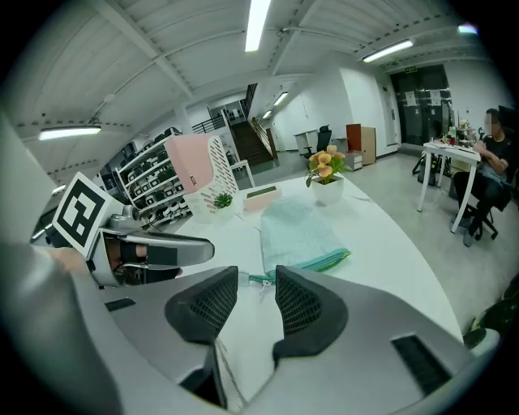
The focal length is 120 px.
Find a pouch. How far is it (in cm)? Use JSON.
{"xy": [296, 231], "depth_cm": 23.4}
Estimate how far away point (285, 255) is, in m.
0.19
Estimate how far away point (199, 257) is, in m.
0.13
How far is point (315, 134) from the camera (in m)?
3.15
